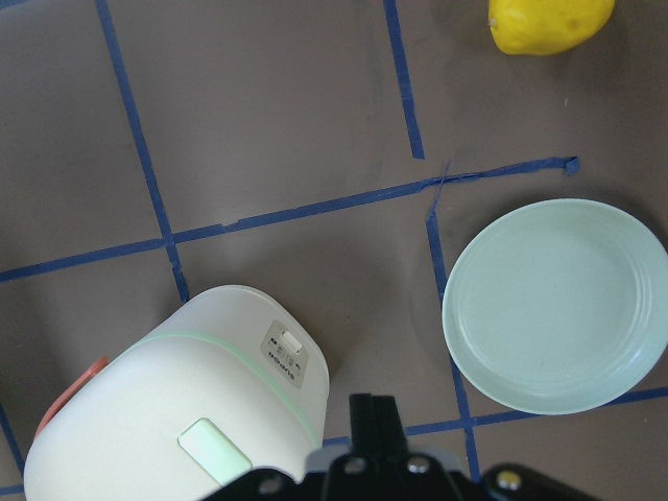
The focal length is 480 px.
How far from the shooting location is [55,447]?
0.294 m

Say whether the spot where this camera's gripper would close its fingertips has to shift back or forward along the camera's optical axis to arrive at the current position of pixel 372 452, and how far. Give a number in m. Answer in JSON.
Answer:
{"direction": "back", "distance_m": 0.039}

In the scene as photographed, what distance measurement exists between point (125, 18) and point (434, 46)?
26.5cm

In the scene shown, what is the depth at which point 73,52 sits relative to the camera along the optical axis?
42.2 centimetres

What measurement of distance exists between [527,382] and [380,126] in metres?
0.274

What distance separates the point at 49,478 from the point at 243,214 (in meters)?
0.247

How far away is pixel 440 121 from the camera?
0.415 m

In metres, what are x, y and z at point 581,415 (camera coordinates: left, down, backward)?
(-0.234, 0.164, -0.466)

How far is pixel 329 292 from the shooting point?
45.8 cm

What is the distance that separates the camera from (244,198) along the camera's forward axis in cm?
44.3

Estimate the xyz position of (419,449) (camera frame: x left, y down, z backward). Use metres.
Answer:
(-0.080, 0.205, -0.488)

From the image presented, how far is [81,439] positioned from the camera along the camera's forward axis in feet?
0.948

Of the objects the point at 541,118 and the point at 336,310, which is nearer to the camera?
the point at 541,118

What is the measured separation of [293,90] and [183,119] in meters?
0.103

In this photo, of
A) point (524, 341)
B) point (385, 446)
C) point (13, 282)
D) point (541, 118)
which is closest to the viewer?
point (385, 446)

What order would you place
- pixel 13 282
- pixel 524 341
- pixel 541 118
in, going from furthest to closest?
pixel 13 282 → pixel 524 341 → pixel 541 118

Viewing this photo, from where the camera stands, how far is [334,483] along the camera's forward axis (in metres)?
0.107

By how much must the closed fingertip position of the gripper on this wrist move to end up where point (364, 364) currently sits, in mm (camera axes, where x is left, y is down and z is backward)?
(-13, 55, -312)

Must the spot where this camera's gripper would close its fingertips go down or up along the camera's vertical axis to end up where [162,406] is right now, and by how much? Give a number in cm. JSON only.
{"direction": "down", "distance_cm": 3.6}

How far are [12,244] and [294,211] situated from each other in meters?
0.282

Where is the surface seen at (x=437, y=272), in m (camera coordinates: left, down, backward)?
(-0.090, 0.024, -0.446)

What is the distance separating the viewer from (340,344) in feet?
1.539

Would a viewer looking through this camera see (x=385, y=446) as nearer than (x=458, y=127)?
Yes

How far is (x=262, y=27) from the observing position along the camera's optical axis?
16.07 inches

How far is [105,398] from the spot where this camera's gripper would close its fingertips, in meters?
0.203

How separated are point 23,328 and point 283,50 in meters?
0.380
